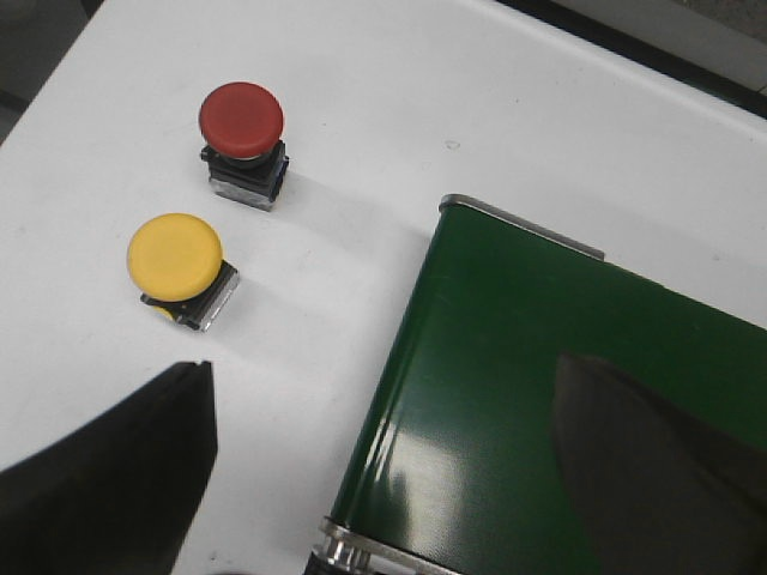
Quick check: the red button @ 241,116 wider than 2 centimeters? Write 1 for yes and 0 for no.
1

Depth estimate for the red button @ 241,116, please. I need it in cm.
Close to 27.5 centimeters.

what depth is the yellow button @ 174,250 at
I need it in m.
It's about 0.252 meters away.

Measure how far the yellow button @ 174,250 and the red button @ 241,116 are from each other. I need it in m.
Straight line: 0.071 meters.

